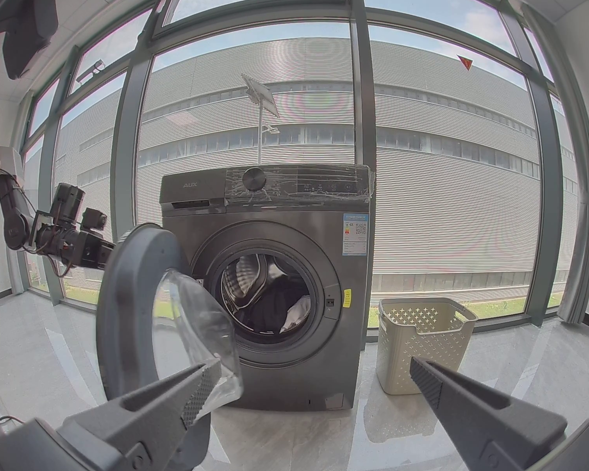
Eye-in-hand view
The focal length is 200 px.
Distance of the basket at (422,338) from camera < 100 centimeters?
yes
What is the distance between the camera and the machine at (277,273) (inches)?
approximately 23 inches
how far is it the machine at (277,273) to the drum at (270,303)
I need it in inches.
approximately 4 inches
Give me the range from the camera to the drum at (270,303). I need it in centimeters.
approximately 62 centimeters
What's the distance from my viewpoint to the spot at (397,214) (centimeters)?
approximately 101 centimeters
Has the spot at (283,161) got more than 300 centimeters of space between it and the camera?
no
